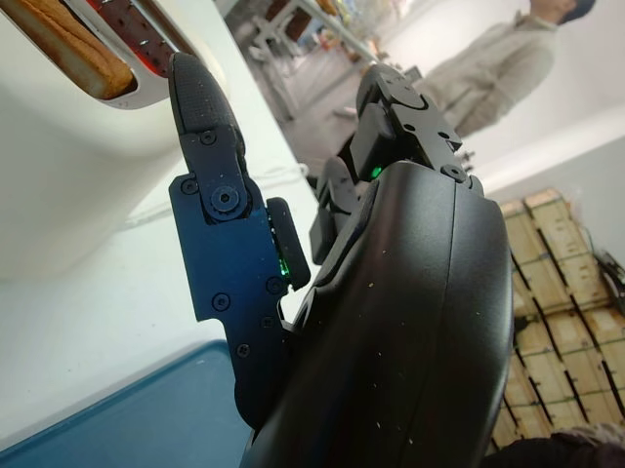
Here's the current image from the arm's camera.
Q1. Which one is closer to the lens, the spot at (529, 225) or the toast seen at (74, 44), in this image?
A1. the toast seen at (74, 44)

Q2. Which one is closer to the lens, the spot at (520, 178) or the spot at (607, 342), in this image?
A2. the spot at (607, 342)

Q3. Which one is closer to the lens, the spot at (170, 316) or the spot at (589, 339), in this image?
A3. the spot at (170, 316)

